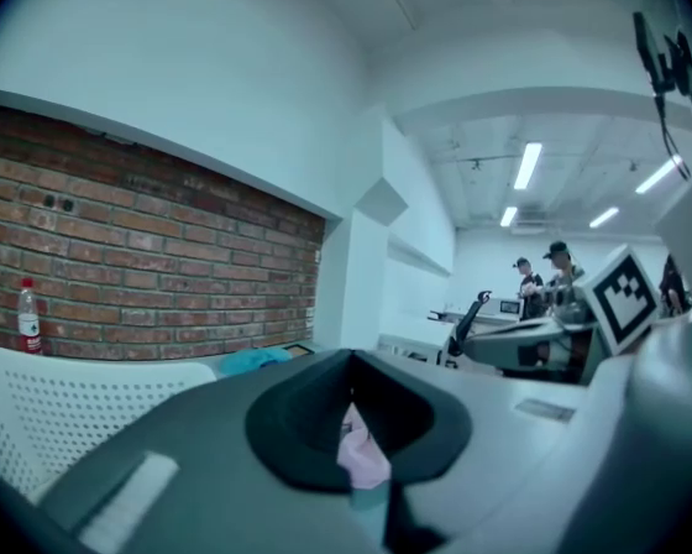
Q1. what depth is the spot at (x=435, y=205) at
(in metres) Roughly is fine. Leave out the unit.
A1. 2.8

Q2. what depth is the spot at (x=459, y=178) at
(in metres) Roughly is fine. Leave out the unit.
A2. 2.9

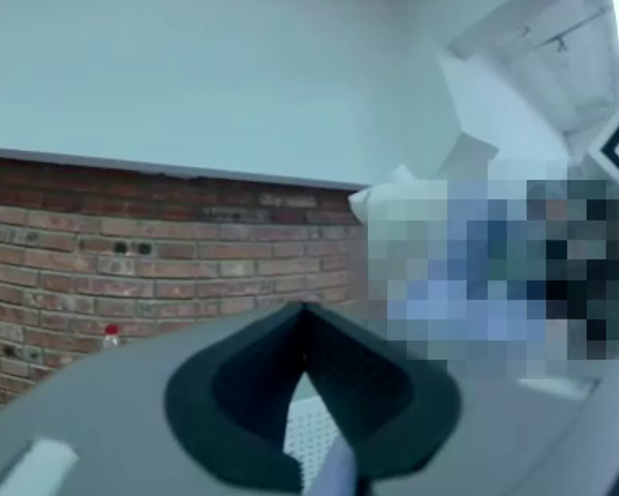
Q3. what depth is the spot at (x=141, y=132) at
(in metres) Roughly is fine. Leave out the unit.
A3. 0.5

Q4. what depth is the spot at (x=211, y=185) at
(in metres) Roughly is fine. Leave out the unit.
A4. 0.7

